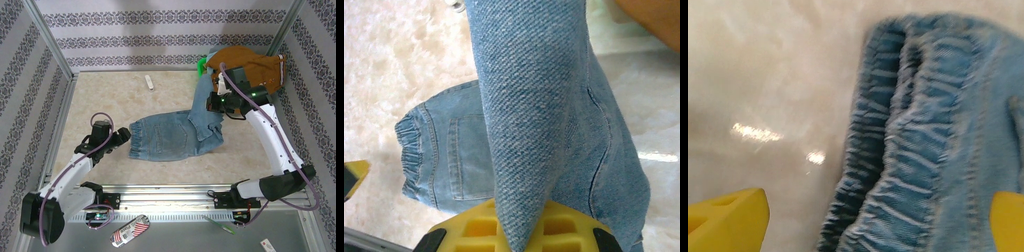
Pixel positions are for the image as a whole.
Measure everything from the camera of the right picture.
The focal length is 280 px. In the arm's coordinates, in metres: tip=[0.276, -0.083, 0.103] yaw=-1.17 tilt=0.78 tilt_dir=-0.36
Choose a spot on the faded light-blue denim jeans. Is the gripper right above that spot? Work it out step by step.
Faded light-blue denim jeans: at (951, 143)
Going straight down, the gripper lands at: (796, 168)
Gap right in the image ≈ 0.090 m
Gap up in the image ≈ 0.015 m
Image right, in the arm's axes = (cos(yaw), sin(yaw)) = (cos(-1.17), sin(-1.17)) = (0.390, -0.921)
Image up, in the arm's axes = (-sin(yaw), cos(yaw)) = (0.921, 0.390)
Move = gap right × image right + gap up × image up = 0.090 × (0.390, -0.921) + 0.015 × (0.921, 0.390) = (0.049, -0.077) m
New position = tip + move = (0.276, -0.083) + (0.049, -0.077) = (0.325, -0.160) m
Length of the move = √(0.049² + (-0.077)²) = 0.091 m
Lined up (within 0.02 m)? 0.091 ≥ 0.02, so no
